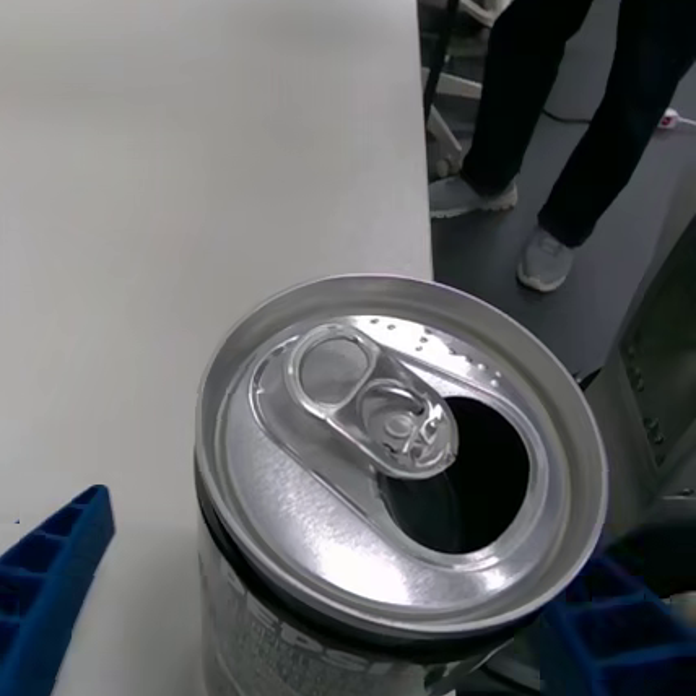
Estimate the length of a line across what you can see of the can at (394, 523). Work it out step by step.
Real size ≈ 4.9 cm
Opposite edges: (201, 531), (604, 516)
Size in pixels = √((604 - 201)² + (531 - 516)²) = 403 px
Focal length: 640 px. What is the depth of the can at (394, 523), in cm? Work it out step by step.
Distance from the camera = focal length × real size / size in pixels = 640 × 4.9 / 403 = 7.8 cm
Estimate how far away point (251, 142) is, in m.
0.305
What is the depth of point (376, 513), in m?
0.075
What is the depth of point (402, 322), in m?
0.095
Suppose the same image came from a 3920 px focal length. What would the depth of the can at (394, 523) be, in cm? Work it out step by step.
Distance from the camera = focal length × real size / size in pixels = 3920 × 4.9 / 403 = 47.7 cm
